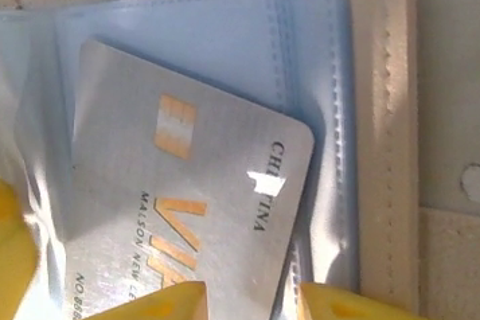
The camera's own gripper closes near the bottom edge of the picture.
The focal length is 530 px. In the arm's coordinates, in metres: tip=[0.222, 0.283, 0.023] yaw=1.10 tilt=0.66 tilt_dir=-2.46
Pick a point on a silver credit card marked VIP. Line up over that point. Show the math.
Silver credit card marked VIP: at (191, 171)
Going straight down, the gripper lands at: (268, 296)
Gap right in the image ≈ -0.016 m
Gap up in the image ≈ 0.021 m
Image right, in the arm's axes = (cos(yaw), sin(yaw)) = (cos(1.10), sin(1.10)) = (0.454, 0.891)
Image up, in the arm's axes = (-sin(yaw), cos(yaw)) = (-0.891, 0.454)
Move = gap right × image right + gap up × image up = -0.016 × (0.454, 0.891) + 0.021 × (-0.891, 0.454) = (-0.026, -0.005) m
Goal = tip + move = (0.222, 0.283) + (-0.026, -0.005) = (0.196, 0.278) m
Distance to move = √((-0.026)² + (-0.005)²) = 0.026 m
Already lined up (within 0.02 m)? 0.026 ≥ 0.02, so no
